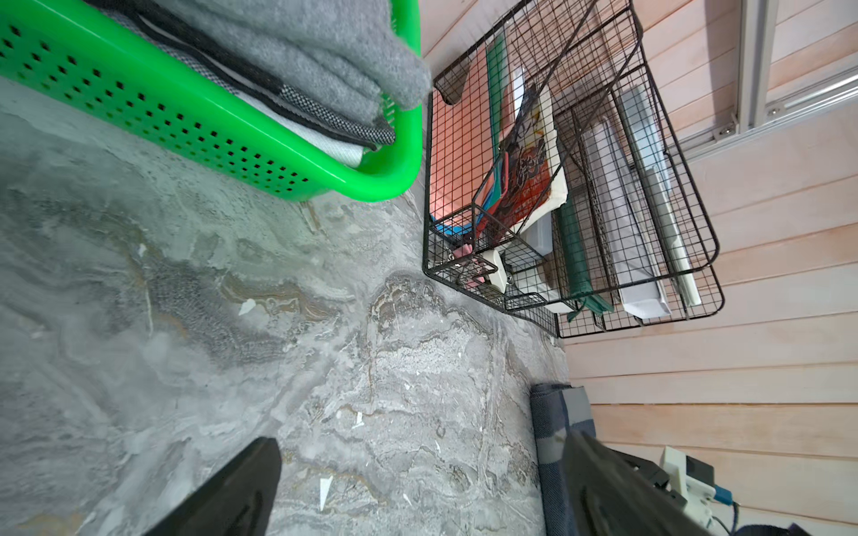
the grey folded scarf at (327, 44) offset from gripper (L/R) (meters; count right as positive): -0.047
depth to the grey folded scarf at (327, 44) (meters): 0.150
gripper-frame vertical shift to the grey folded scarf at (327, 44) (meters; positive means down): -0.116
